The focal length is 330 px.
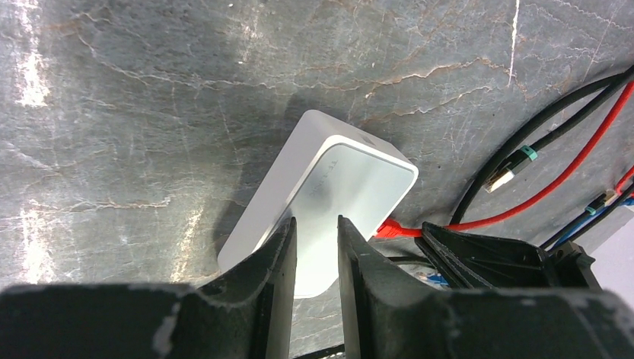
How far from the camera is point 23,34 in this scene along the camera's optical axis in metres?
0.09

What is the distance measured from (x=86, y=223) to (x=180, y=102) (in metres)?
0.06

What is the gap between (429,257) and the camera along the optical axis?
0.24 meters

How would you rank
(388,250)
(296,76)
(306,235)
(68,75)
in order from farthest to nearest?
(388,250)
(306,235)
(296,76)
(68,75)

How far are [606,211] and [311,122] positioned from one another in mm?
464

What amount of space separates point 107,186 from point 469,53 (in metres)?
0.17

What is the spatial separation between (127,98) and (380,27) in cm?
9.8

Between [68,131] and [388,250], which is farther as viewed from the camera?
[388,250]

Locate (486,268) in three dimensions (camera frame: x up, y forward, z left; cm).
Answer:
(-6.1, 22.2, -11.6)

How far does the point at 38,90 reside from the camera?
0.319ft

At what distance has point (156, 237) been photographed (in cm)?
15.0

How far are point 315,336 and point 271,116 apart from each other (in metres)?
0.24

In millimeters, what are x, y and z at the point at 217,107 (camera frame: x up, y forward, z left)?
(27, 125, 38)

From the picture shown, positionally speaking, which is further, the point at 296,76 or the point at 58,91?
the point at 296,76

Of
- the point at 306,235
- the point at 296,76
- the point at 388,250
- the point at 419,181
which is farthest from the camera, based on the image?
the point at 388,250

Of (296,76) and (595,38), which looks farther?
(595,38)

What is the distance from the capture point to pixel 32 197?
0.12 meters

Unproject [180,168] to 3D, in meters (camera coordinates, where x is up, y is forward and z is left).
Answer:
(0.005, 0.134, 0.055)

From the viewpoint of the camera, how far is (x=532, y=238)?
0.42m

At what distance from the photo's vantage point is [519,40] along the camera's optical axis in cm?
17.5

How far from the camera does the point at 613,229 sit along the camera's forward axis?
0.64 m

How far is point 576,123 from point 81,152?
0.32 metres

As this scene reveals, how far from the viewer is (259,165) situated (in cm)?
15.1
